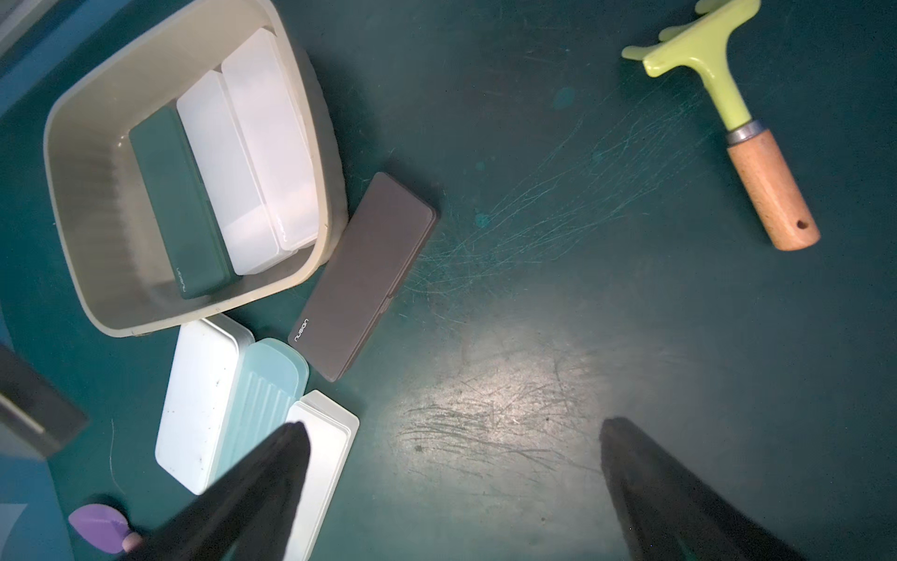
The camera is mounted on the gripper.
am i left of the wooden handle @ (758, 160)
Answer:
Yep.
What's the distance from the claw tips to the green case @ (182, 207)?
Answer:
~16 in.
Approach-axis distance from fingertips to the wooden handle, please.
Answer:
~6 in.
